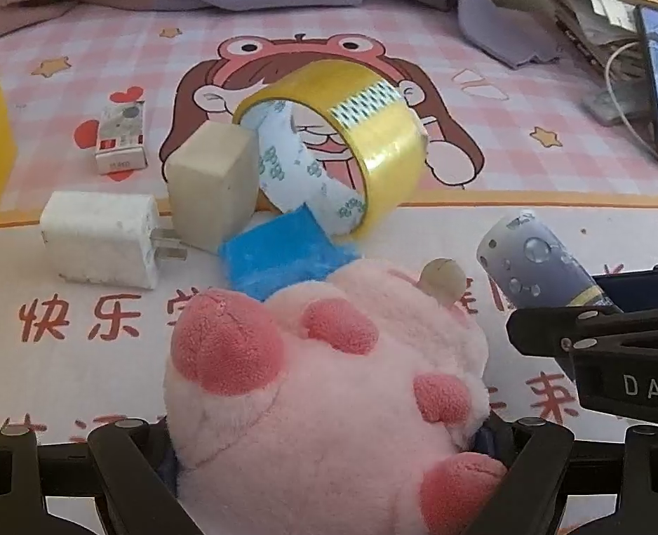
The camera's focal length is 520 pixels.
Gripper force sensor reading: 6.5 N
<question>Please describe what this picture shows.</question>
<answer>A pink plush toy lies between dark gripper fingers on a table covered with a cartoon-patterned cloth, alongside a roll of yellow tape, a white power adapter, a beige block and several other small items.</answer>
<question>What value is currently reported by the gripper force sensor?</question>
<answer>The gripper force sensor reports 6.5 N.</answer>
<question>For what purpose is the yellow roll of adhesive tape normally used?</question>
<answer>Sealing or sticking things together</answer>
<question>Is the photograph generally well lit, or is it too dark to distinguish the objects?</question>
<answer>The photograph is adequately lit, and the objects can be distinguished clearly.</answer>
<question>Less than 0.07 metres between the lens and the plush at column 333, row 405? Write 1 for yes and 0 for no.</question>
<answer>0</answer>
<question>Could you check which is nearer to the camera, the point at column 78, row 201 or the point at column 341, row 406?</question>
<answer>point at column 341, row 406</answer>
